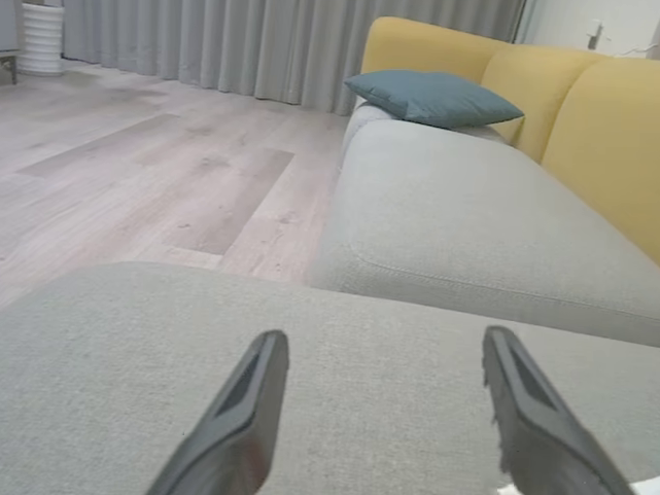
Depth to the blue pillow located at (435,97), please.
a. 8.8 ft
b. 2.1 ft
c. 5.5 ft
d. 3.4 ft
Answer: c
camera to pixel (461,156) longer than camera to pixel (81,18)?
a. Yes
b. No
Answer: b
For this image, determine the depth of pixel (254,219).
a. 5.2 ft
b. 3.5 ft
Answer: a
Relative to the camera, is pixel (390,149) farther off than pixel (428,481)?
a. Yes
b. No
Answer: a
